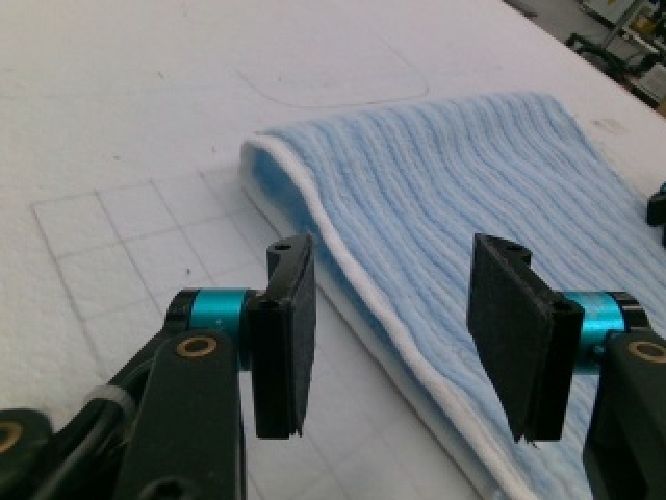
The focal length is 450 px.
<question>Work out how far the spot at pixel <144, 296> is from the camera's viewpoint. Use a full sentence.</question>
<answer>Seen from the camera, the spot at pixel <144, 296> lies at a depth of 0.142m.</answer>
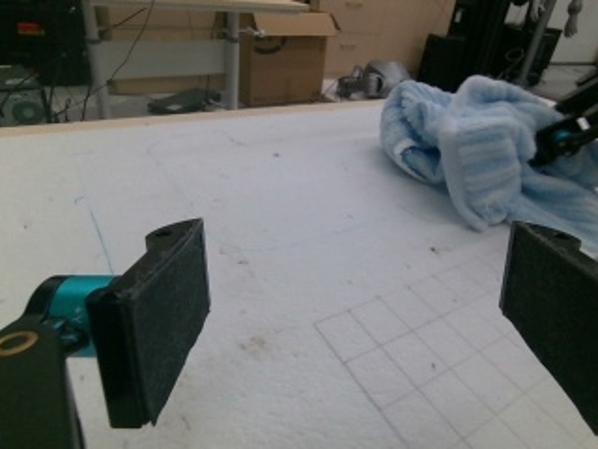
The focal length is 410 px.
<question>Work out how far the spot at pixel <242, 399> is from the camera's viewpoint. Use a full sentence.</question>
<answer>Seen from the camera, the spot at pixel <242, 399> lies at a depth of 0.152m.</answer>
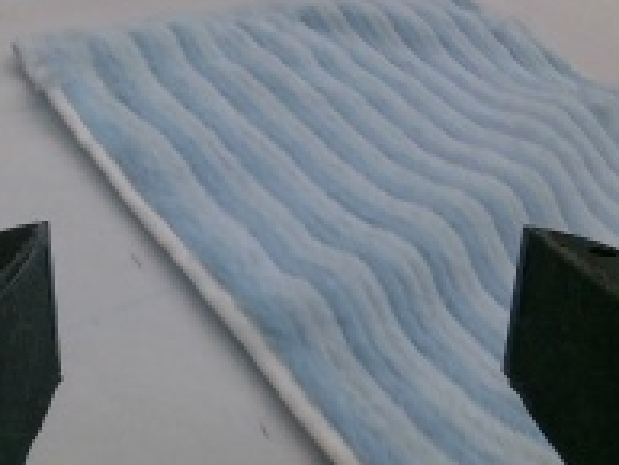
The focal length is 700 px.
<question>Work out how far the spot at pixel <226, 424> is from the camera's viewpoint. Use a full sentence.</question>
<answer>Seen from the camera, the spot at pixel <226, 424> lies at a depth of 0.156m.</answer>
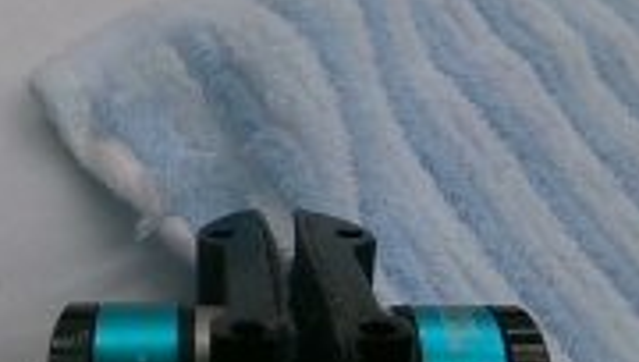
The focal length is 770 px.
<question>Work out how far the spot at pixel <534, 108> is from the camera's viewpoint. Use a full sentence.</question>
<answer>Seen from the camera, the spot at pixel <534, 108> lies at a depth of 0.167m.</answer>
